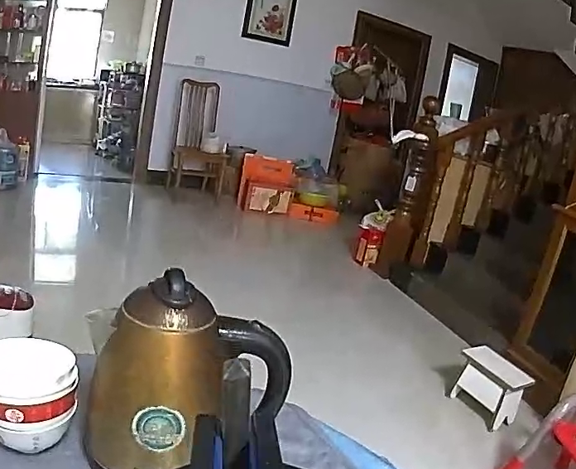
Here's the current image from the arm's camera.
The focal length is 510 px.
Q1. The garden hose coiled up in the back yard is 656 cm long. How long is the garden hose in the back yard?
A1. The garden hose is 656 cm long.

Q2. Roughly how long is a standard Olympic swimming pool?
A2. About 50 metres

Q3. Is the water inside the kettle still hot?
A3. I can't tell from the photo whether there is any water in the kettle or how hot it is.

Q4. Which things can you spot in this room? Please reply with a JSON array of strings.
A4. ["kettle", "stacked bowls", "cloth", "white stool", "wooden chair", "orange boxes", "staircase", "framed picture", "door"]

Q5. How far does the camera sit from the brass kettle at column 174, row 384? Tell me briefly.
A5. It's roughly 0.45 metres from the lens.

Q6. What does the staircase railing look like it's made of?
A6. Brown wood

